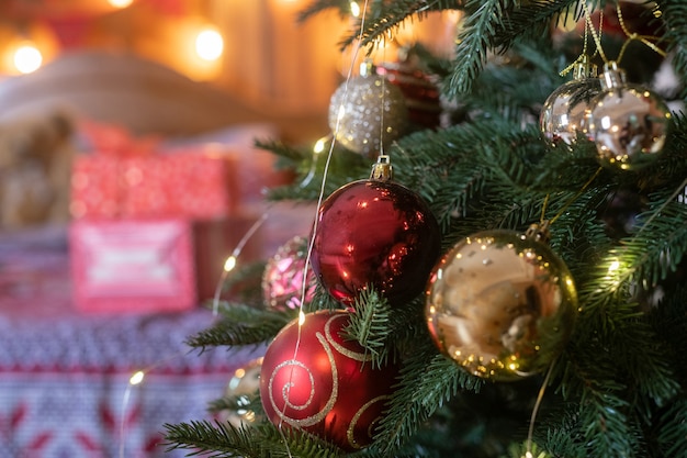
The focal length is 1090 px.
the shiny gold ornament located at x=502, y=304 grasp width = 7.8 centimeters
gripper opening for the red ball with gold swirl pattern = 8.1 centimeters
